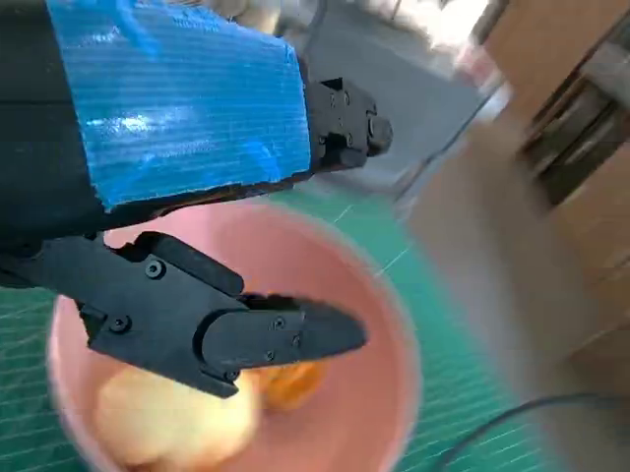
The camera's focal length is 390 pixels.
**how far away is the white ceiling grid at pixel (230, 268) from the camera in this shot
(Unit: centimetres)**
No white ceiling grid in this image

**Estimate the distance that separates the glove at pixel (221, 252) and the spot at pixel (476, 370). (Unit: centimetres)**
Not found

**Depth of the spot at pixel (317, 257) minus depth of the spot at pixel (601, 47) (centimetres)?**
-227.8cm

